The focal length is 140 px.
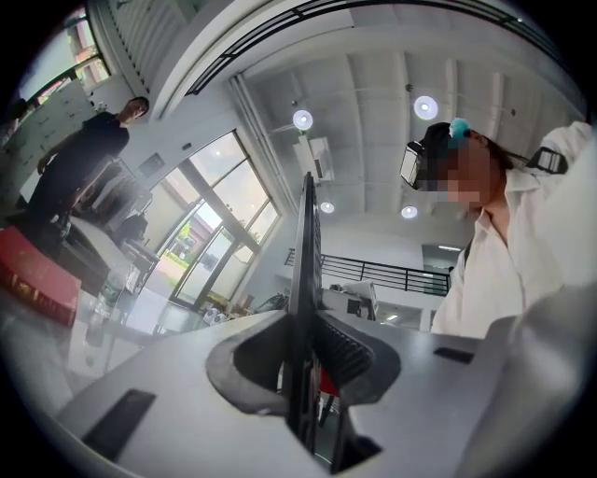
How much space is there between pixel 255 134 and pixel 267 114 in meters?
1.099

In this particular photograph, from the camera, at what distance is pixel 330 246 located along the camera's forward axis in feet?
18.639

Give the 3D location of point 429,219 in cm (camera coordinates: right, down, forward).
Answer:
(561.7, -87.6, 483.5)

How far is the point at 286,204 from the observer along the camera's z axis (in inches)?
219.75

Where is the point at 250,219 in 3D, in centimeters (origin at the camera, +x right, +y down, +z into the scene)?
(-166.0, -66.9, 451.5)

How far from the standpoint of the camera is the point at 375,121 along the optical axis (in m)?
3.233

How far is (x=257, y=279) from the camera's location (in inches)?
180.44

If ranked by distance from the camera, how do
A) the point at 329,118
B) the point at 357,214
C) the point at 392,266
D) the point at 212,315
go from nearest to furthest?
the point at 212,315 < the point at 329,118 < the point at 392,266 < the point at 357,214

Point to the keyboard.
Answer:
[303, 281]

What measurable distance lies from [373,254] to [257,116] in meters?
5.872

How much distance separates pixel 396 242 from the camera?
482.2 centimetres

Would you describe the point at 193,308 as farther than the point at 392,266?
No

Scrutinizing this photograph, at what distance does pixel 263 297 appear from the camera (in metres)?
4.808

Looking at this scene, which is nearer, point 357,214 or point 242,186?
point 242,186

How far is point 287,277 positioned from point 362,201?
4.282 m

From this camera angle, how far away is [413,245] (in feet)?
14.784

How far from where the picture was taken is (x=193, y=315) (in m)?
2.735

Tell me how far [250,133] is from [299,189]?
111.30 inches
